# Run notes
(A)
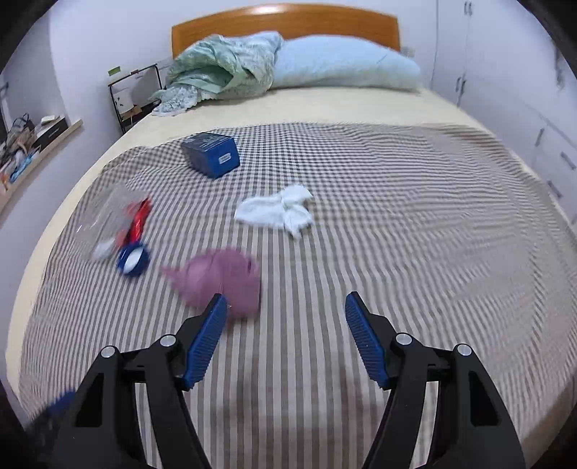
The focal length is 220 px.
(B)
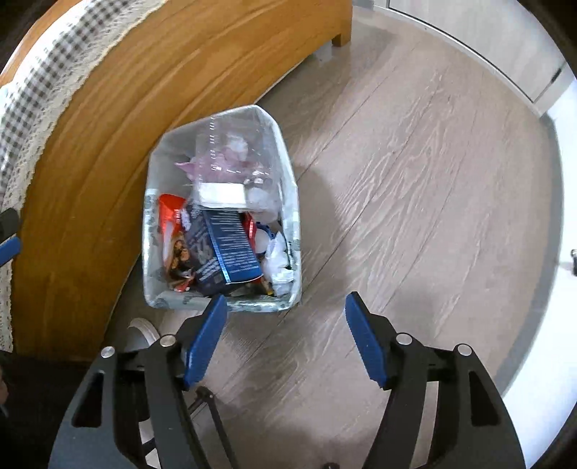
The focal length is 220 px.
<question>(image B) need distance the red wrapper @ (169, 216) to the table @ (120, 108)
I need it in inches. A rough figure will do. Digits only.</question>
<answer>7</answer>
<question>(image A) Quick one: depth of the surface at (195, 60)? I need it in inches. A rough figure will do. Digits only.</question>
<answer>23</answer>
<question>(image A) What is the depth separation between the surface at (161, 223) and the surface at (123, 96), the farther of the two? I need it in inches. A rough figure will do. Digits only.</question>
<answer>25</answer>
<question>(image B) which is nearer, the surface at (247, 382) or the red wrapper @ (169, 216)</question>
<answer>red wrapper @ (169, 216)</answer>
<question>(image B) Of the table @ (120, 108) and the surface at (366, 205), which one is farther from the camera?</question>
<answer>surface at (366, 205)</answer>
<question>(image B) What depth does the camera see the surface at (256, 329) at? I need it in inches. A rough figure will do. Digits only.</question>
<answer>17</answer>
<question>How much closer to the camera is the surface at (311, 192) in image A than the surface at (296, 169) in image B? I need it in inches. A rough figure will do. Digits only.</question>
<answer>6</answer>
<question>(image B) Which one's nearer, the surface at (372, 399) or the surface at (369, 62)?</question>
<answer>surface at (372, 399)</answer>
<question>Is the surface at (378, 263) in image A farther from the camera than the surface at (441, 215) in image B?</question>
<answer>no</answer>
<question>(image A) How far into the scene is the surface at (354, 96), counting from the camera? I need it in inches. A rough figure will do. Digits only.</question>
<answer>28</answer>
